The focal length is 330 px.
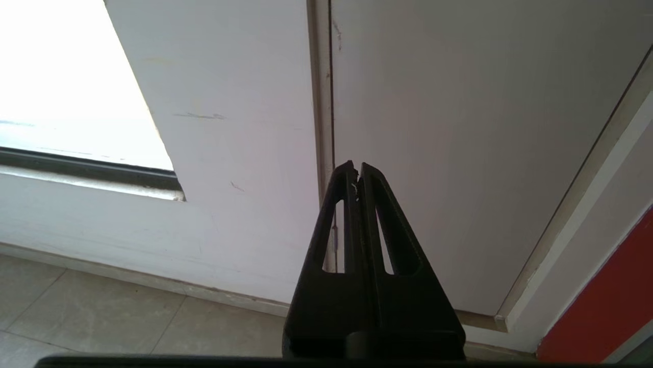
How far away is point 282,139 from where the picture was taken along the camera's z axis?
721 millimetres

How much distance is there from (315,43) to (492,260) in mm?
674

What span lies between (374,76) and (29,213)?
53.27 inches

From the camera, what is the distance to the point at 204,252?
1090 mm

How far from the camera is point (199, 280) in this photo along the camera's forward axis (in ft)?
4.026

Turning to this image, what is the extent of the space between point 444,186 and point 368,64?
12.52 inches

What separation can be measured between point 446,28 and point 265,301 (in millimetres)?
1024

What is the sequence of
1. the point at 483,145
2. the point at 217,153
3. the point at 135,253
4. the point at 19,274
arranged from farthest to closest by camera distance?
1. the point at 19,274
2. the point at 135,253
3. the point at 217,153
4. the point at 483,145

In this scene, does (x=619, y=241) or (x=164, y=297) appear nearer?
(x=619, y=241)

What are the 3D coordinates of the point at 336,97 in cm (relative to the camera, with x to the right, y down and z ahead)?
(1.6, -17.9, 66.4)

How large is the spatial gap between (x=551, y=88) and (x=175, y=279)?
4.254ft

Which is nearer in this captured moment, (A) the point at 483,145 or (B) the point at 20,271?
(A) the point at 483,145

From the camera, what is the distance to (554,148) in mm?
625

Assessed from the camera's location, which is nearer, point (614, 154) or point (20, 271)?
point (614, 154)

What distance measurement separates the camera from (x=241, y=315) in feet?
4.040

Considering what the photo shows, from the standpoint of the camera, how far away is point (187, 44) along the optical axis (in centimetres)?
62.1

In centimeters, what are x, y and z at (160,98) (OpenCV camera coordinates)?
(-36.1, -19.3, 71.8)

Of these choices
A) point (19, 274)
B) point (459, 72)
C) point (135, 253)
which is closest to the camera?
point (459, 72)

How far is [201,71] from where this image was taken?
0.653 m

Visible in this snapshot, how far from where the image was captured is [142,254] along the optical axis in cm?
120.0

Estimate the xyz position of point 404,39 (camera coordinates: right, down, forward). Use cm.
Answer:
(12.8, -24.9, 56.1)

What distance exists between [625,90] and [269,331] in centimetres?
115.5

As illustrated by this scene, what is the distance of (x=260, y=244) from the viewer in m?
0.988
